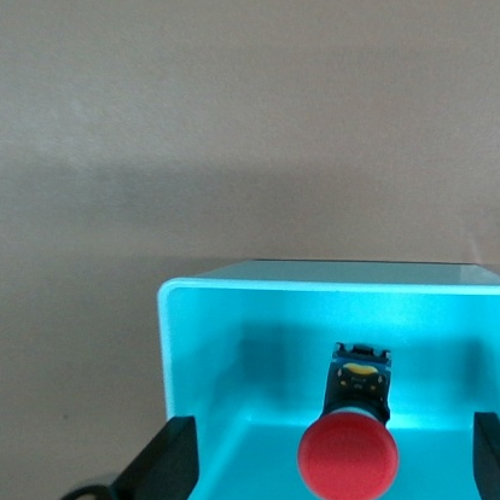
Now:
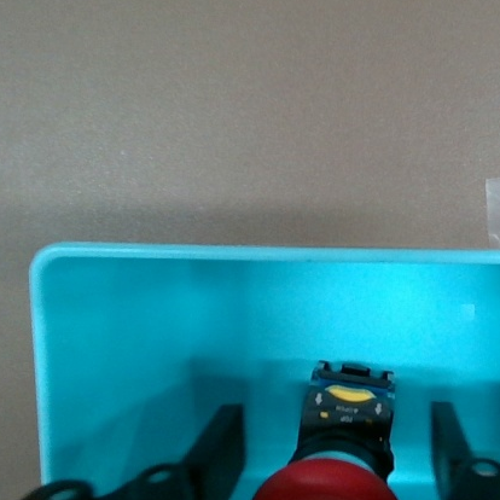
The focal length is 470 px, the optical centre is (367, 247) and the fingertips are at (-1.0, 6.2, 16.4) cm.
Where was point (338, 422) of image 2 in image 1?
[352, 388]
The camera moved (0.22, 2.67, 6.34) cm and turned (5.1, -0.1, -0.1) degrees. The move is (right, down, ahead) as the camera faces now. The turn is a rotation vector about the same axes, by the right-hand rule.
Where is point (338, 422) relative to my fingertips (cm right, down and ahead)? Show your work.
Match in image 1: (352, 388)
Lens distortion: small
With the camera's turn undone = (352, 388) rotated by (-5.1, 0.1, 0.1) degrees = (352, 435)
Parallax in x = 352 − 338 = 14 px
Pixels from centre = 352 − 367 = -15 px
Depth = (focal length × move right − pixels from centre × move ahead) / parallax = (470 × 0.22 − (-15) × 6.34) / 14 = (103.4 − (-95.1)) / 14 = 198.5 / 14 = 14.2 cm
Right of the camera = (x − centre x) × depth / focal length = (338 − 367) × 14.2 / 470 = -0.9 cm
Down from the camera = (y − centre y) × depth / focal length = (422 − 247) × 14.2 / 470 = 5.3 cm
From the fingertips = (right, down, depth) − fingertips = (-0.9, 5.3, 14.2) − (-1.0, 6.2, 16.4) = (0.1, -0.9, -2.2) cm
If I closed now, would that point be between the fingertips? maybe
